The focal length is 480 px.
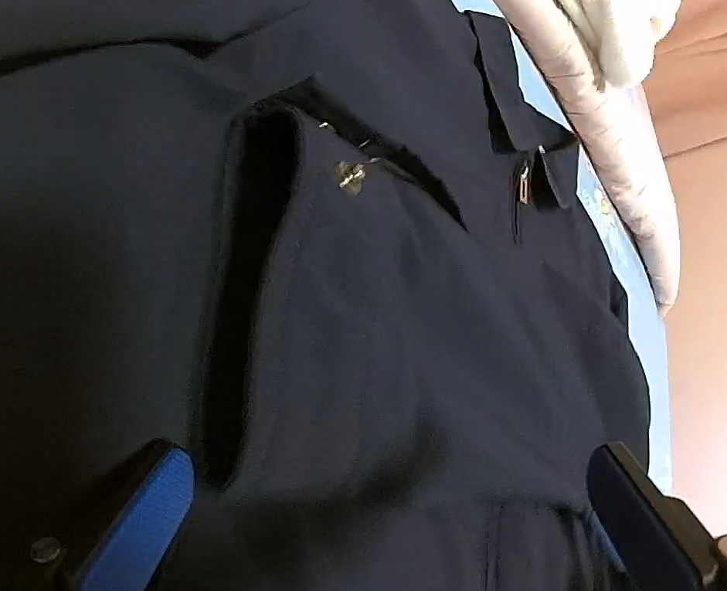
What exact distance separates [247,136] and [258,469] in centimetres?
10.2

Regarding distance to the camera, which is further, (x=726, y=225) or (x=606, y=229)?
(x=726, y=225)

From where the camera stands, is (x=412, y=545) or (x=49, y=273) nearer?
(x=49, y=273)

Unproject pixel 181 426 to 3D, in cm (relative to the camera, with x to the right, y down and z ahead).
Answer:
(-4.8, 3.4, 11.6)

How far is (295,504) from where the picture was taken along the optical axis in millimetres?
134

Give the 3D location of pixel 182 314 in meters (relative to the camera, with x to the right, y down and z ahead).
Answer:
(-0.049, 0.005, 0.123)

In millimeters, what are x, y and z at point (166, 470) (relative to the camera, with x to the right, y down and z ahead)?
(-44, 38, 95)

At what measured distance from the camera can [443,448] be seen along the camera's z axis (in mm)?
178

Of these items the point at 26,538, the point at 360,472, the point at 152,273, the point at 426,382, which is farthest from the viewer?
the point at 426,382

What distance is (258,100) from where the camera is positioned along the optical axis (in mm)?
151

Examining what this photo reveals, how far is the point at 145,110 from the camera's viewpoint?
118 mm

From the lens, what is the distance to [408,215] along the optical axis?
0.625ft

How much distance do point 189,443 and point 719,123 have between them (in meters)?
1.562

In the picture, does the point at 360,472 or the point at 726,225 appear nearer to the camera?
the point at 360,472

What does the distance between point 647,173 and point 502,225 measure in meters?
0.473

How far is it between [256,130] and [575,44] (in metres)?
0.429

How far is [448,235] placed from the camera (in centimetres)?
20.9

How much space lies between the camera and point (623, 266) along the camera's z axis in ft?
1.762

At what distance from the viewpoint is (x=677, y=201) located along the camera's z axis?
119.6 cm

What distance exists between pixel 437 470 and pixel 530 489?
78 mm

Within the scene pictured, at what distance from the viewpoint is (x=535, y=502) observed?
22.8cm

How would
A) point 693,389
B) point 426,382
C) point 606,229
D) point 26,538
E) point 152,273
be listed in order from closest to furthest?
point 26,538 < point 152,273 < point 426,382 < point 606,229 < point 693,389

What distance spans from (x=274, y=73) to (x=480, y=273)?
130 millimetres
